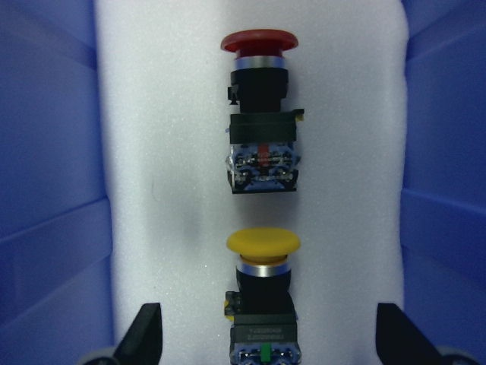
The horizontal and vertical correction to target the yellow button @ (262,241) is 0.004 m left and 0.025 m up.
To line the gripper up with the red cap @ (255,42), it should move 0.008 m left and 0.122 m up.
The forward offset of the yellow button @ (262,241) from the gripper's fingertips along the approach axis is 0.027 m.
Moving straight along its axis, the tool tip reaches the level of the red cap @ (255,42) after 0.017 m.
